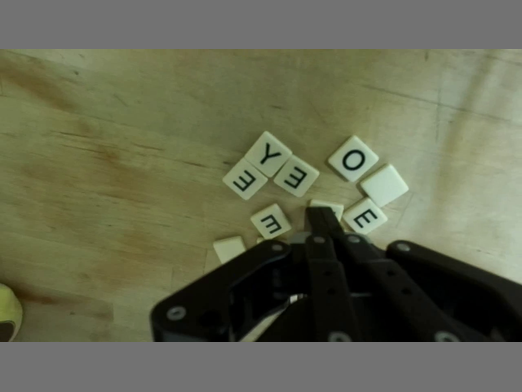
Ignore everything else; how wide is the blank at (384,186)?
19 mm.
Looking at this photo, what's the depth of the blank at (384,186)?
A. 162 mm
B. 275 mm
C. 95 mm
A
